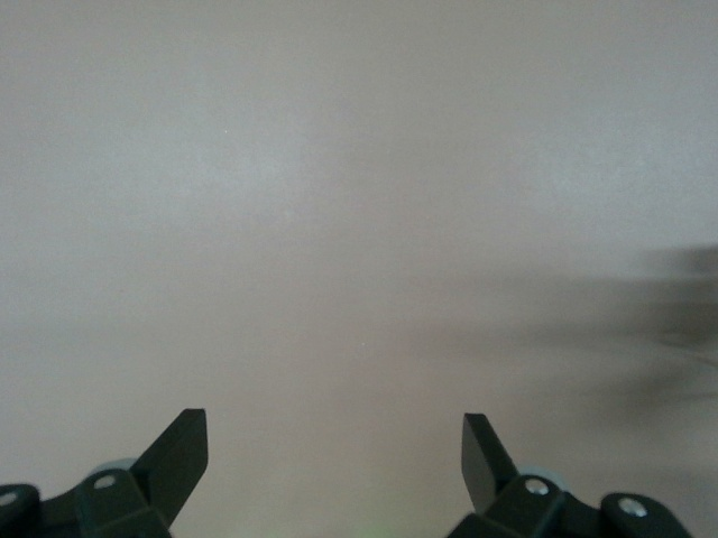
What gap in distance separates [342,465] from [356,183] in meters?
0.409

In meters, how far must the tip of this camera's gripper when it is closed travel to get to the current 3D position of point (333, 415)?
0.487

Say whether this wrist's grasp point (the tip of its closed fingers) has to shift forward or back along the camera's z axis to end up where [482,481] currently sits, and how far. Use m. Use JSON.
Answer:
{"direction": "back", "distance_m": 0.037}

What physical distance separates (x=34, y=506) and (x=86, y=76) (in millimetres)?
645

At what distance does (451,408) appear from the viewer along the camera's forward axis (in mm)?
623

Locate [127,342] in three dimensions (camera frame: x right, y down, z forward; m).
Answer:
(-0.338, 0.099, 0.622)

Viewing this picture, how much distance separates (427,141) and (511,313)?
26.1 cm

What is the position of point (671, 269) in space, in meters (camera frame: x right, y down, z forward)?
(0.424, -0.006, 0.592)

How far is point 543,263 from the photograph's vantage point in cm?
59.5

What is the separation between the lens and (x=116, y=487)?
101mm

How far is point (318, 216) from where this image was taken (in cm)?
59.3

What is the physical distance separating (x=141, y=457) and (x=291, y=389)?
0.523 meters

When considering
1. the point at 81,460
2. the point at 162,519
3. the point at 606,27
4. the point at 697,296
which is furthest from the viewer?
the point at 81,460

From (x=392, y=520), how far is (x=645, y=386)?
417mm

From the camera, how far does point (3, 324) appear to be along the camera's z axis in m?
0.622

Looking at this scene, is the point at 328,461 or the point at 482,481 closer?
the point at 482,481

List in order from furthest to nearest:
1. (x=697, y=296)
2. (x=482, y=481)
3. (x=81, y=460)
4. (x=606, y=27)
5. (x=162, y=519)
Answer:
(x=81, y=460) > (x=697, y=296) > (x=606, y=27) > (x=482, y=481) > (x=162, y=519)

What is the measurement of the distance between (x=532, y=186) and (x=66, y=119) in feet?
2.085

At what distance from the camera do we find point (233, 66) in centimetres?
57.1

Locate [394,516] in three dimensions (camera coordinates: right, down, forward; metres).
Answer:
(0.048, 0.363, 0.647)

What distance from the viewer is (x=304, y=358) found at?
0.619m

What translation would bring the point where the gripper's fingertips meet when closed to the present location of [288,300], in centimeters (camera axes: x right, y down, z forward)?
(-9.3, -2.4, 44.5)

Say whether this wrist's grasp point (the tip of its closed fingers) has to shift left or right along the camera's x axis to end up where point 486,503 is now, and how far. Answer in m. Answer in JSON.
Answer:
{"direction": "right", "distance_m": 0.045}

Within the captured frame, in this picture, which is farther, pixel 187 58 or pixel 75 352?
pixel 75 352

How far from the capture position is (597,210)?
1.917 feet

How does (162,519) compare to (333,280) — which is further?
(333,280)

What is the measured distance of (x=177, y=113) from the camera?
58.0 cm
